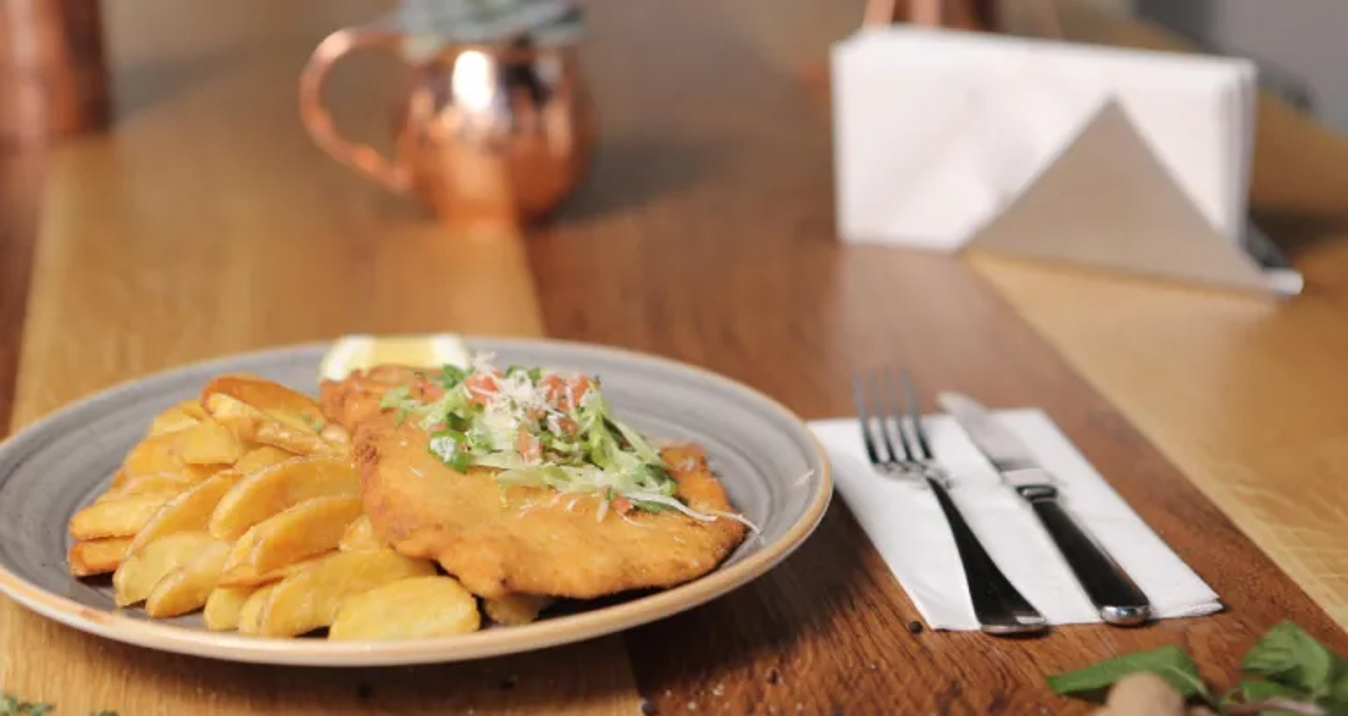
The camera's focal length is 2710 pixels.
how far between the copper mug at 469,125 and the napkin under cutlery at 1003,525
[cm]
41.8
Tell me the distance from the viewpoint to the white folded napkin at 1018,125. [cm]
114.3
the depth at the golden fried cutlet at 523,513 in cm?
73.3
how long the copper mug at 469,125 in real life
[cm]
12.7
